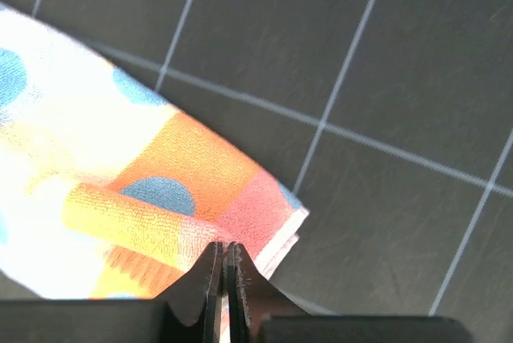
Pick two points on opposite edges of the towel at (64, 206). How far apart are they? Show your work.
Real span ≈ 15.3 cm
Edge pixels: (15, 280), (145, 87)
Span in the image = sqrt((145 - 15)^2 + (280 - 87)^2) = 233 px
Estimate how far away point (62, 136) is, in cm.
20.9
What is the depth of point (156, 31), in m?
0.227
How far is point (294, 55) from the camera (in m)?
0.215
